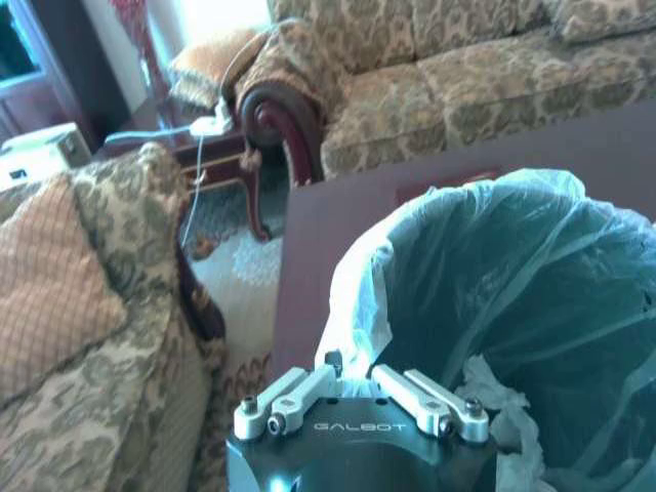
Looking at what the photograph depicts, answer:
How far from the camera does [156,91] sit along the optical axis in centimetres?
205.8

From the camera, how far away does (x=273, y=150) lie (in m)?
1.55

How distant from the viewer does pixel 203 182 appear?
1.67m

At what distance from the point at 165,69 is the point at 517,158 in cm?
205.1

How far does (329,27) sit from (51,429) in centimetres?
172.8

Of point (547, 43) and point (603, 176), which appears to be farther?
point (547, 43)

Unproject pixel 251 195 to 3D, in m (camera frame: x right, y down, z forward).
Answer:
(-0.414, -0.209, 1.708)

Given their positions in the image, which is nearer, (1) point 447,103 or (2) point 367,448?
(2) point 367,448

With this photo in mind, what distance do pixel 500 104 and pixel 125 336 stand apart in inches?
58.62

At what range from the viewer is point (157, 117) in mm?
1913

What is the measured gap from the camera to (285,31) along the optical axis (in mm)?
1425

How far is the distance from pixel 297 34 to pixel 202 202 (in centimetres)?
119.1

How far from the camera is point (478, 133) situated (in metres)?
1.42

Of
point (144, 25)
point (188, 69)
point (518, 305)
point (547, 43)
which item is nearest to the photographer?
point (518, 305)

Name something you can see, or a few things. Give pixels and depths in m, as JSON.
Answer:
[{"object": "bag-lined bin", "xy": [492, 298], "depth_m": 0.250}]

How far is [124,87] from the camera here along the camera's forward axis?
2.29m

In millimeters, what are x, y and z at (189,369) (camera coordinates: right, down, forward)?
(-492, 309, 1140)

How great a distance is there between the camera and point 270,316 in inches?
59.75
